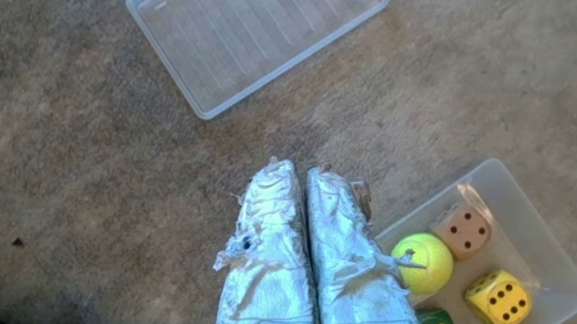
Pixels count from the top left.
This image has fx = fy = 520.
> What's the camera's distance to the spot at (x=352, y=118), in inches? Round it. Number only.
24
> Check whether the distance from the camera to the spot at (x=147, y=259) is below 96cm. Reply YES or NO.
YES
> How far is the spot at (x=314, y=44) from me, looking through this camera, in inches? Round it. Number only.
25
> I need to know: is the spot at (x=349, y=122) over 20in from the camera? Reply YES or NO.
YES
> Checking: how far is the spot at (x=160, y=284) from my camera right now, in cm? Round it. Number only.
58
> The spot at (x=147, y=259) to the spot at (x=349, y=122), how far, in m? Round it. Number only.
0.29
